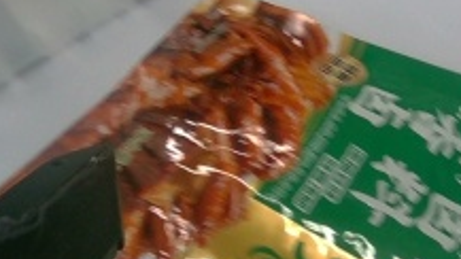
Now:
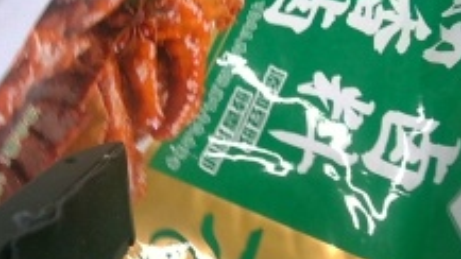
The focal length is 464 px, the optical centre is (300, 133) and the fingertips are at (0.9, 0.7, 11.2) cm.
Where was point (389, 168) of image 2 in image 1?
[436, 233]
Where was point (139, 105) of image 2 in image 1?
[244, 148]
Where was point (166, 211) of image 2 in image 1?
[265, 233]
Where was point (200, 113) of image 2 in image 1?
[296, 166]
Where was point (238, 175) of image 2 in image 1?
[325, 217]
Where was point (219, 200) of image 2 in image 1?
[308, 233]
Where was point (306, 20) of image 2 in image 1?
[381, 117]
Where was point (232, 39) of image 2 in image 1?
[323, 117]
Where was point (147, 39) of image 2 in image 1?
[252, 99]
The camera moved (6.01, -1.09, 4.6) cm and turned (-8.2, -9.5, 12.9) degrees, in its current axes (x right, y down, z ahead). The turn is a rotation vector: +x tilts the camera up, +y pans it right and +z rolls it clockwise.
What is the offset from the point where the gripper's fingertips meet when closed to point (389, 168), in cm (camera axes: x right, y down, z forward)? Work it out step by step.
Match in image 1: (436, 233)
Lens distortion: small
With the camera's turn undone = (436, 233) rotated by (8.2, 9.5, -12.9) degrees = (534, 127)
Shift in x = 534 − 389 = 145 px
Pixels from centre = 534 − 300 = 234 px
Depth = (focal length × move right − pixels from centre × move ahead) / shift = (464 × 6.01 − 234 × 4.6) / 145 = (2788.64 − 1076.4) / 145 = 1712.24 / 145 = 11.8 cm
Right of the camera = (x − centre x) × depth / focal length = (389 − 300) × 11.8 / 464 = 2.3 cm
Down from the camera = (y − centre y) × depth / focal length = (168 − 133) × 11.8 / 464 = 0.9 cm
From the fingertips = (right, down, depth) − fingertips = (2.3, 0.9, 11.8) − (0.9, 0.7, 11.2) = (1.4, 0.2, 0.6) cm
Between the fingers? yes
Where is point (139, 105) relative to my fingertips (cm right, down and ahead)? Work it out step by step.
Match in image 1: (244, 148)
Lens distortion: small
With the camera's turn undone = (244, 148) rotated by (8.2, 9.5, -12.9) degrees = (318, 85)
Shift in x = 318 − 139 = 179 px
Pixels from centre = 318 − 300 = 18 px
Depth = (focal length × move right − pixels from centre × move ahead) / shift = (464 × 6.01 − 18 × 4.6) / 179 = (2788.64 − 82.8) / 179 = 2705.84 / 179 = 15.1 cm
Right of the camera = (x − centre x) × depth / focal length = (139 − 300) × 15.1 / 464 = -5.2 cm
Down from the camera = (y − centre y) × depth / focal length = (105 − 133) × 15.1 / 464 = -0.9 cm
From the fingertips = (right, down, depth) − fingertips = (-5.2, -0.9, 15.1) − (0.9, 0.7, 11.2) = (-6.1, -1.6, 3.9) cm
Between the fingers? no
